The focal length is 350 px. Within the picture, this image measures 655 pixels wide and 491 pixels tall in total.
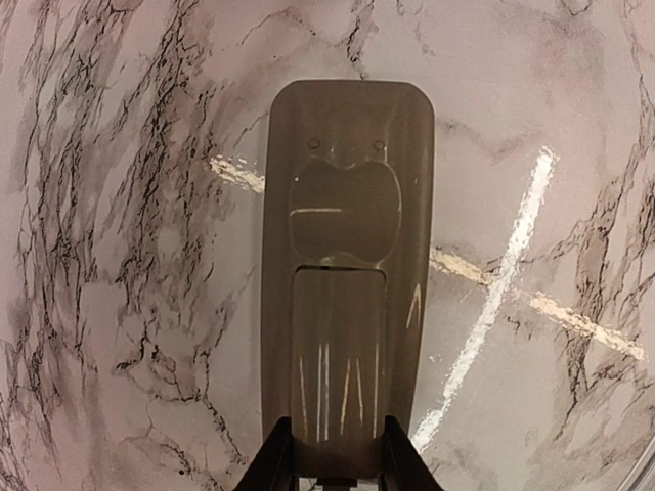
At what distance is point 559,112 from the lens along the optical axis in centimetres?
10.1

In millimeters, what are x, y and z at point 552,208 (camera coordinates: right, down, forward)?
(76, -16, 104)

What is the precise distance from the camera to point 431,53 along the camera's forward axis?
0.343 feet

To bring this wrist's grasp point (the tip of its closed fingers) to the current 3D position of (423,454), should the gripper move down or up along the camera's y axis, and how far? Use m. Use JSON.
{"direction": "down", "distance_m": 0.025}

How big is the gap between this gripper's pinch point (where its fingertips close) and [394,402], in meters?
0.02

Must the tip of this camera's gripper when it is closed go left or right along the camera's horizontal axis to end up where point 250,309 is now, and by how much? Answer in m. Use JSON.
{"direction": "left", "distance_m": 0.030}

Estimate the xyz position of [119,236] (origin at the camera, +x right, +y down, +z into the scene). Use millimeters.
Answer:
(-87, -7, 122)

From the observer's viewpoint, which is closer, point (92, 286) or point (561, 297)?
point (561, 297)

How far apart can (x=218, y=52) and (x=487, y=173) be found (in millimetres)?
108

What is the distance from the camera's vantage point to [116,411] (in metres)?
0.13

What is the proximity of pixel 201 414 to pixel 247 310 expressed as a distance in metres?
0.05

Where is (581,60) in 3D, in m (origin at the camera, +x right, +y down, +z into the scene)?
(0.098, -0.076, 0.097)

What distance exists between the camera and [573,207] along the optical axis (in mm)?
103

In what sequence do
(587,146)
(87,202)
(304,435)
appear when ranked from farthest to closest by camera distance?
(87,202) > (587,146) > (304,435)

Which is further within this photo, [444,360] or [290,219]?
[444,360]

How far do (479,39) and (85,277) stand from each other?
188 mm

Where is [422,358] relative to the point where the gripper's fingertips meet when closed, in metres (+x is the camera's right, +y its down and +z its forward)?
(0.029, -0.017, 0.020)

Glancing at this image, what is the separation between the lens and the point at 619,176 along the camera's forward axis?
0.326 ft

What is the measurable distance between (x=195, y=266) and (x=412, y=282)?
0.08 metres

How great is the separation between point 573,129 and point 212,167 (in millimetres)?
133

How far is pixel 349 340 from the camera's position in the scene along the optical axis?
0.09 meters

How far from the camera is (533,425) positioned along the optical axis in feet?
0.36

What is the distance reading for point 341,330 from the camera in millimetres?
87

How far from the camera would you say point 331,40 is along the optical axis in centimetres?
10.8

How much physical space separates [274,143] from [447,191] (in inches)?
2.24

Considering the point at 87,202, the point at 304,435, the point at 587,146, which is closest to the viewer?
the point at 304,435
